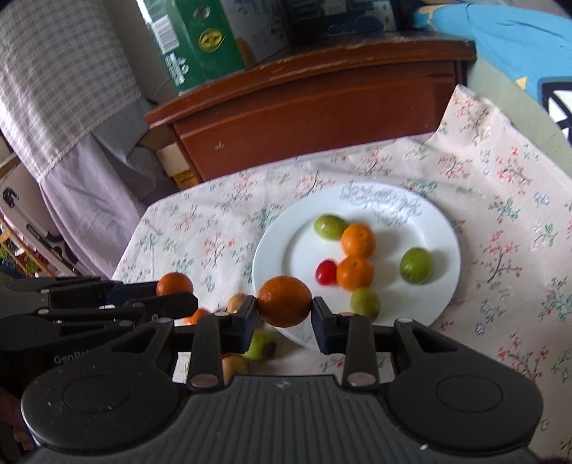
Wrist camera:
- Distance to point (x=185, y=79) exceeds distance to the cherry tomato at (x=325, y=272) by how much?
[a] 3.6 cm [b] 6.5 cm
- [b]
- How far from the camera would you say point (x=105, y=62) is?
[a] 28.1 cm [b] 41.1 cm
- [b]
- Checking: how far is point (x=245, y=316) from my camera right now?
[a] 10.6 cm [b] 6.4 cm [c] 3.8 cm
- [a]
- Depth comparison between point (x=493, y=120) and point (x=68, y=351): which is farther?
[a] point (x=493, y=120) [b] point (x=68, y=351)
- [a]
